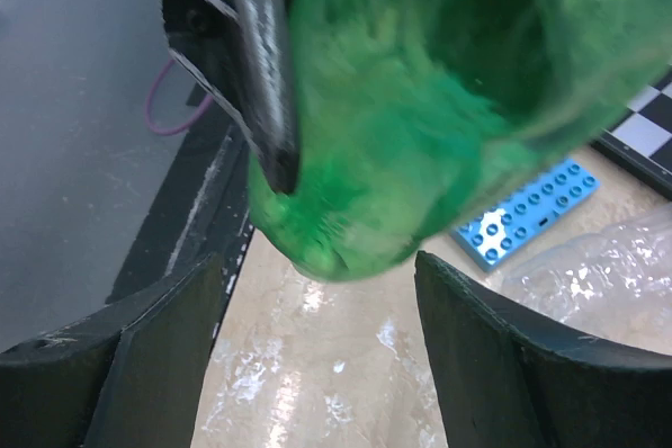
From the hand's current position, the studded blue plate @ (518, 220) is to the right.
